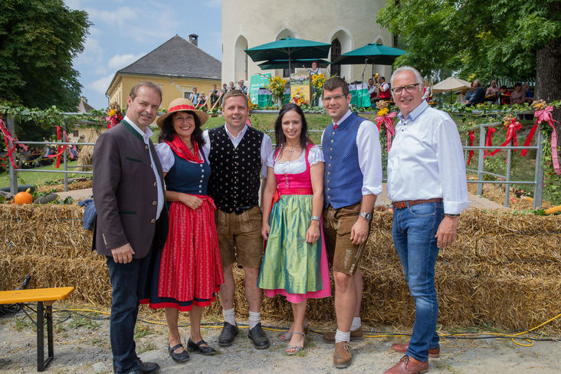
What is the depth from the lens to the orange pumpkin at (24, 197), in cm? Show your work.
Edges: (14, 202), (32, 195)
True size across the line of sight ≈ 24.1 cm
Apparent size = √((32 - 14)² + (202 - 195)²) = 19 px
Focal length ≈ 400 px
Depth = focal length · true size / apparent size = 400 · 24.1 / 19 = 507.4 cm
